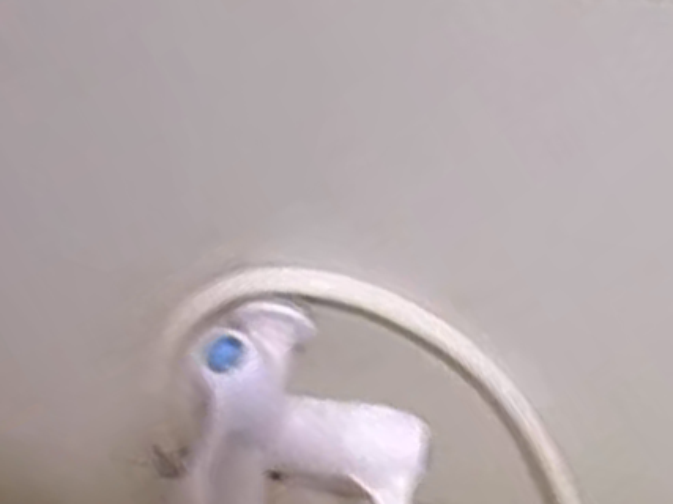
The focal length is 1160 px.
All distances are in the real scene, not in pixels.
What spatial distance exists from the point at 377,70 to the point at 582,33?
10.6 cm

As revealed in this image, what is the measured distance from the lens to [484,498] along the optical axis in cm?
81.9

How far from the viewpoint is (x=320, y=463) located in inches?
20.94

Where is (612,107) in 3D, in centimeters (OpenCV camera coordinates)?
(15.0, -7.8, 63.1)

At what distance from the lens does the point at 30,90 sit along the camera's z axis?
1.804 feet

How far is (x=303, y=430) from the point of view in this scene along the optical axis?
1.732ft

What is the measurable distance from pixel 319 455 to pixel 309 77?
0.183 metres

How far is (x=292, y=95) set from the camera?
585 millimetres

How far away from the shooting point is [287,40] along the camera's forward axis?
21.48 inches

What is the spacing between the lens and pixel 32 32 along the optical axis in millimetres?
502

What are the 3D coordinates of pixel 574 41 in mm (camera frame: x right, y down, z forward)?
(121, -107, 594)

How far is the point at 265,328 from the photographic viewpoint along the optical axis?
0.569 metres

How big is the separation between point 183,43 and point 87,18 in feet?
0.156

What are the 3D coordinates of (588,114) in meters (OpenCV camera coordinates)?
(0.137, -0.075, 0.631)

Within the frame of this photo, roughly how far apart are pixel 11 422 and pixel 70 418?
2.05 inches

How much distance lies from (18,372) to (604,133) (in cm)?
41.0

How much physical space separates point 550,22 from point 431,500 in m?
0.374

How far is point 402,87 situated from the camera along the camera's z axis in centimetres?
59.2
